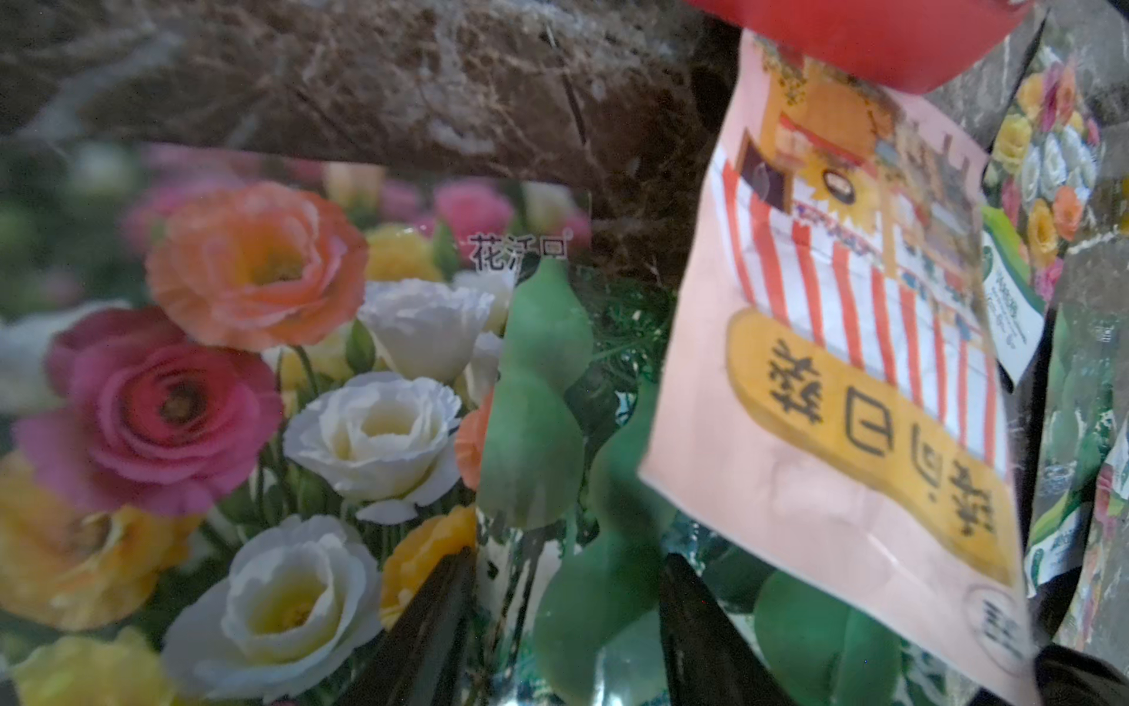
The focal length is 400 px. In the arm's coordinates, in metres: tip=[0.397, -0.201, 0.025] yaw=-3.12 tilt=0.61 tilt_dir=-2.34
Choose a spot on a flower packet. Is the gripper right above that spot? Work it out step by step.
Flower packet: at (1025, 153)
Going straight down, the gripper lands at: (560, 576)
Offset right in the image ~ 0.281 m
Offset up in the image ~ 0.143 m
Image right, in the arm's axes = (cos(yaw), sin(yaw)) = (cos(-3.12), sin(-3.12)) = (-1.000, -0.022)
Image up, in the arm's axes = (-sin(yaw), cos(yaw)) = (0.022, -1.000)
Move = offset right * image right + offset up * image up = 0.281 * (-1.000, -0.022) + 0.143 * (0.022, -1.000) = (-0.278, -0.149) m
New position = tip + move = (0.397, -0.201) + (-0.278, -0.149) = (0.119, -0.350) m
Length of the move = sqrt((-0.278)**2 + (-0.149)**2) = 0.315 m
Lined up (within 0.02 m)? 0.315 >= 0.02, so no
